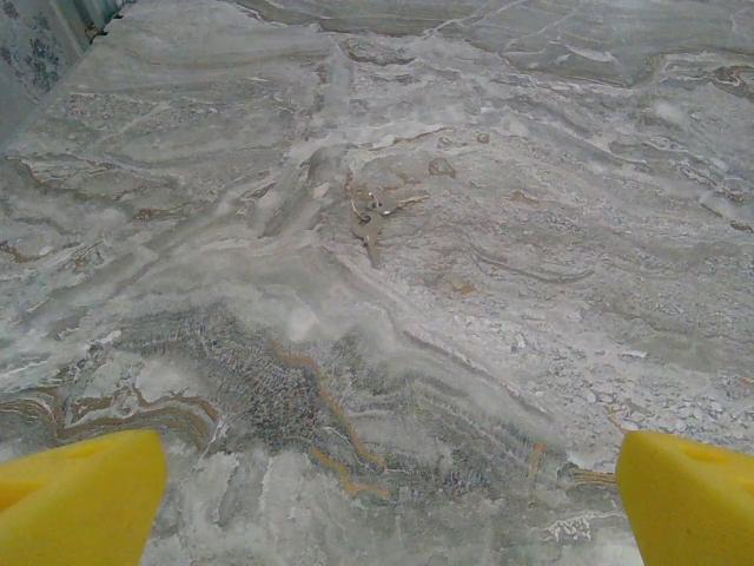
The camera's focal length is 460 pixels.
how far the key at (370, 219) from gripper fingers
Use mm. approx. 136 mm
